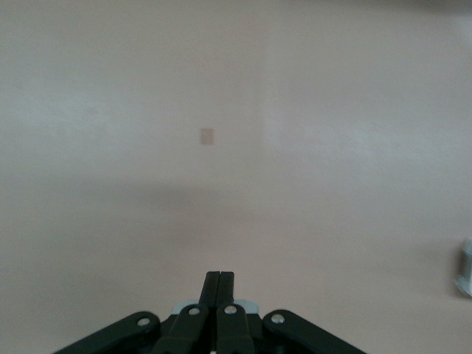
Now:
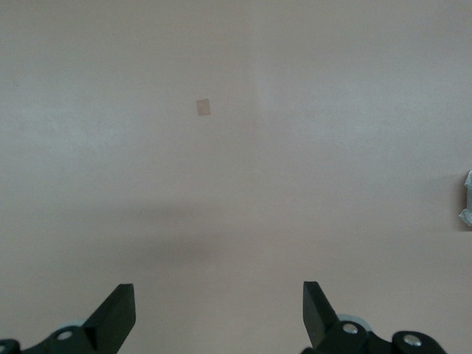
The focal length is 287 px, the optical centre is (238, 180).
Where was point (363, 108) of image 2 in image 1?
[369, 159]
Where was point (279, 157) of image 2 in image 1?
[278, 197]
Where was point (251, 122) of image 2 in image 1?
[254, 158]
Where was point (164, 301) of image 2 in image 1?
hidden
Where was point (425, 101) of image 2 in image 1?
[434, 161]
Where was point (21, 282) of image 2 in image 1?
out of view
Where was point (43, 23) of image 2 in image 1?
[55, 29]
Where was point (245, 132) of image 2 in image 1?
[246, 167]
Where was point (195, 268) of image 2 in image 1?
[177, 297]
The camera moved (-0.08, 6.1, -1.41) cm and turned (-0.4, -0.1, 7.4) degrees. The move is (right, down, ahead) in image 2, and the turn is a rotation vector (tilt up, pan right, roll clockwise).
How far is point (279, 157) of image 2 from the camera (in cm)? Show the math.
In image 1: (278, 197)
Lens distortion: small
With the camera's turn undone = (278, 197) rotated by (0.4, 0.1, -7.4) degrees = (280, 190)
Shift in y = 190 - 157 = 33 px
Pixels from centre = 190 - 180 = 10 px
Depth = (focal length * move down - pixels from centre * move ahead) / shift = (287 * 6.1 - 10 * (-1.41)) / 33 = (1750.7 - (-14.1)) / 33 = 1764.8 / 33 = 53.5 cm
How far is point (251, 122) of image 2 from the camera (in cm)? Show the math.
In image 1: (254, 158)
Lens distortion: small
With the camera's turn undone = (254, 158) rotated by (0.4, 0.1, -7.4) degrees = (251, 154)
Shift in y = 154 - 122 = 32 px
Pixels from centre = 154 - 180 = -26 px
Depth = (focal length * move down - pixels from centre * move ahead) / shift = (287 * 6.1 - (-26) * (-1.41)) / 32 = (1750.7 - 36.66) / 32 = 1714.04 / 32 = 53.6 cm
